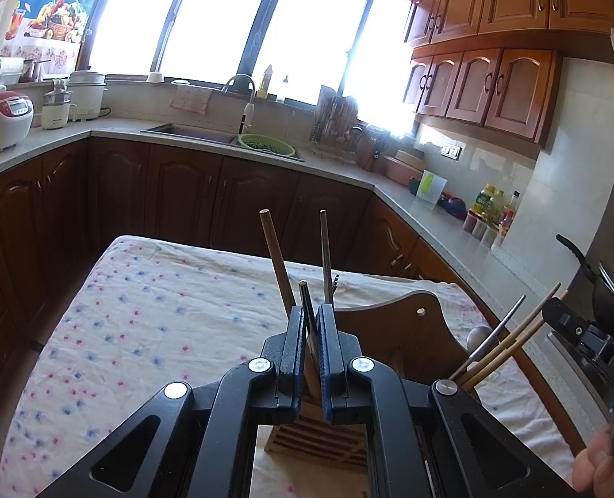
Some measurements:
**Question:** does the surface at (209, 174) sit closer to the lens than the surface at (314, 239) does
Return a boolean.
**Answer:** True

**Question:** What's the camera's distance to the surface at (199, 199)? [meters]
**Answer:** Roughly 1.18 m.

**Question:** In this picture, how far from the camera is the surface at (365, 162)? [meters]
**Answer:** Roughly 1.60 m.

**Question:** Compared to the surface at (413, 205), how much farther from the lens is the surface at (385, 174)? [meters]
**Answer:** Roughly 0.52 m.

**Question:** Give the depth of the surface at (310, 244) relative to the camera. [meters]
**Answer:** Roughly 1.39 m.

